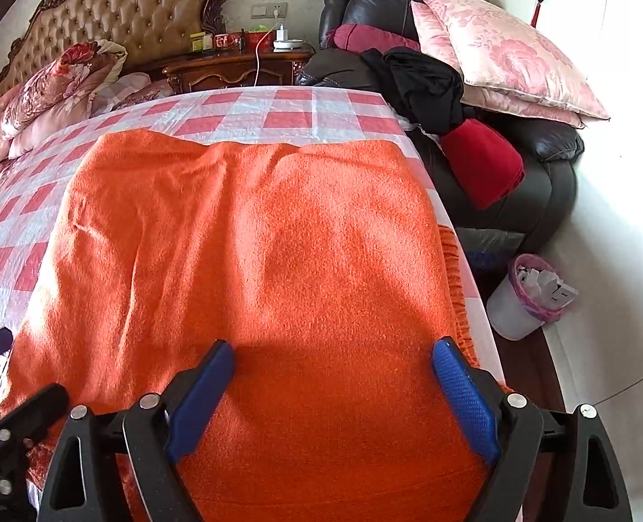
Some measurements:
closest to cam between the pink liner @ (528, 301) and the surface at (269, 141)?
surface at (269, 141)
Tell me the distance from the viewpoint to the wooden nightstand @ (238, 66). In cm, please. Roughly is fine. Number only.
80
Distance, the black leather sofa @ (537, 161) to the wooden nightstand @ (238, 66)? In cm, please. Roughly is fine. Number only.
103
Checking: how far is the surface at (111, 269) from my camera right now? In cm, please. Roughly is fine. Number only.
12
